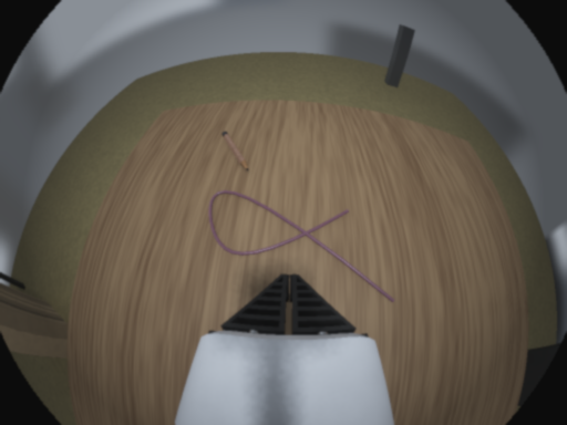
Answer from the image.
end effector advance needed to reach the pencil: 6 in.
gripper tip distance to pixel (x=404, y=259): 6 in.
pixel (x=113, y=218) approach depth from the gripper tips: 3 in.
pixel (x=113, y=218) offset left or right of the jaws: 11 in to the left.
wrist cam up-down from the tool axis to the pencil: 3 in up.
